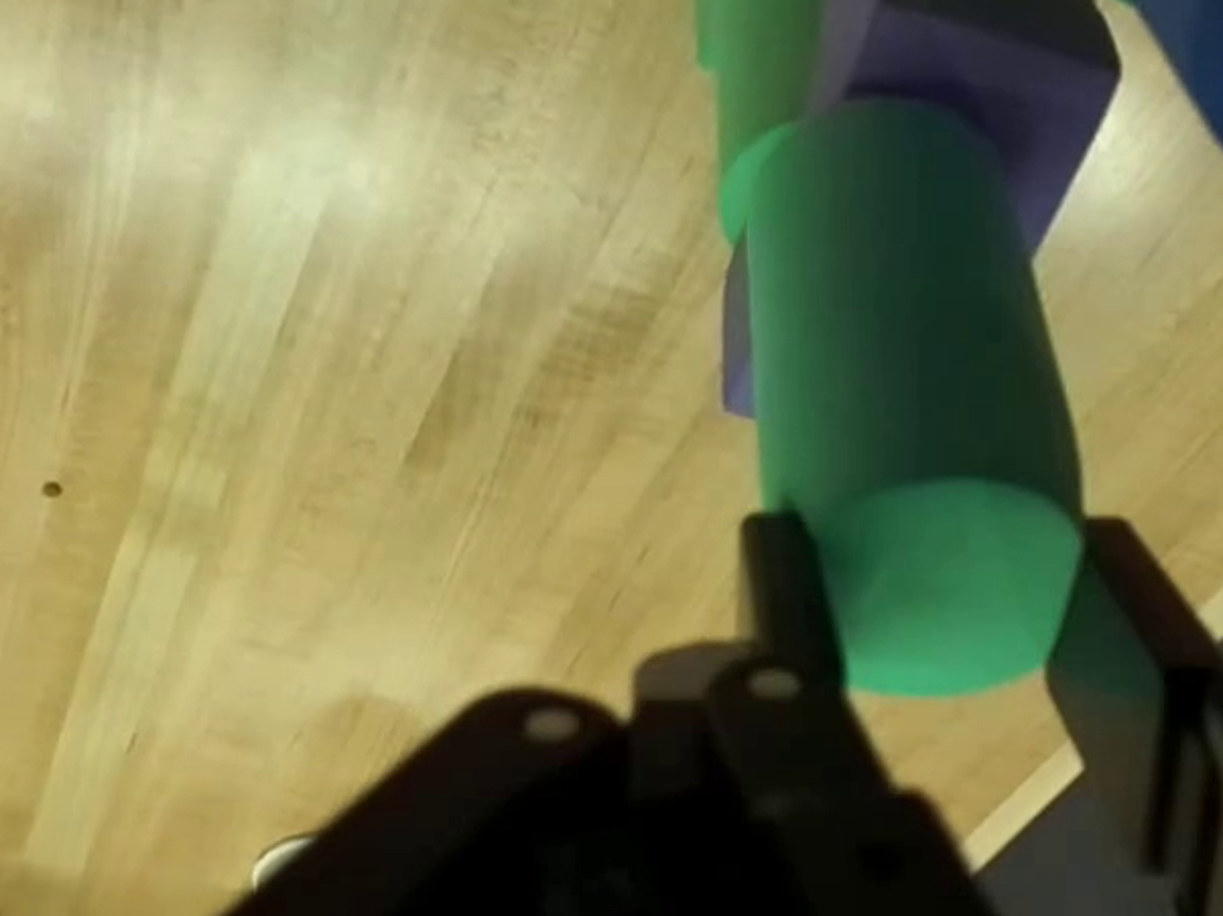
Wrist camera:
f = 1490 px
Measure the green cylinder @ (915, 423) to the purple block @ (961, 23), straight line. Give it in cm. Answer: 7.3 centimeters
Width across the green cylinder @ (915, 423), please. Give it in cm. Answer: 3.4 centimeters
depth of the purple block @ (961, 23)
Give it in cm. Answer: 20.2 centimeters
